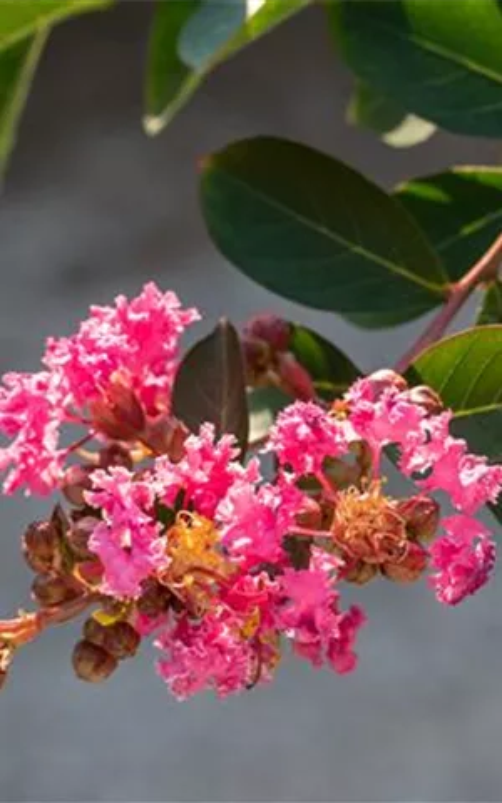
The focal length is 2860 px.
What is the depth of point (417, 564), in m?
0.474
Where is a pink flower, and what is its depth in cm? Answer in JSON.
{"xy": [124, 348], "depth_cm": 51.2}
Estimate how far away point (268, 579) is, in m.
0.468
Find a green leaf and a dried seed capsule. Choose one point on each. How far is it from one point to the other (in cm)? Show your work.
Green leaf: at (318, 233), depth ≈ 59.2 cm
Dried seed capsule: at (112, 638), depth ≈ 46.8 cm
Difference in the image plane ≈ 8.2 cm
Depth difference = 59.2 - 46.8 = 12.4 cm
Total distance = sqrt(difference in the image plane^2 + depth difference^2) = sqrt(8.2^2 + 12.4^2) = 14.9 cm
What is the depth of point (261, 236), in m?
0.591
